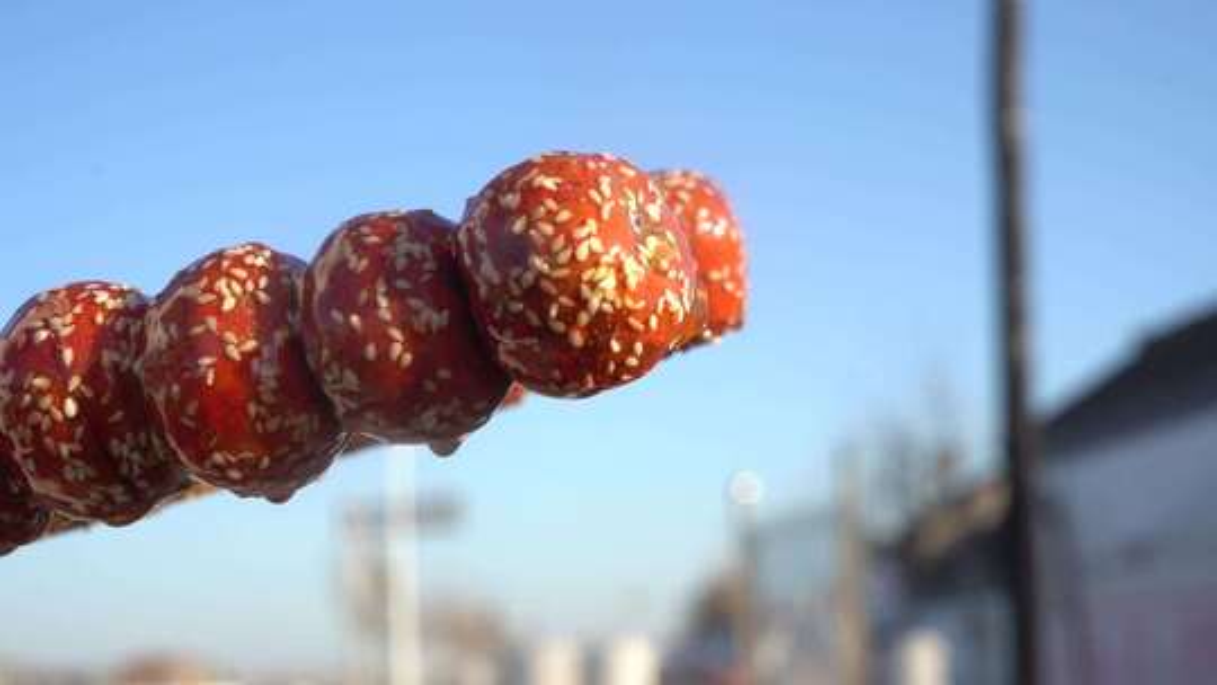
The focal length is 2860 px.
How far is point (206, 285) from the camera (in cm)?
31.6
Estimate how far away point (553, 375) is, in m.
0.31
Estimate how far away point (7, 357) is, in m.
0.33
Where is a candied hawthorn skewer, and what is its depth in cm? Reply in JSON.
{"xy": [240, 375], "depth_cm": 31.3}
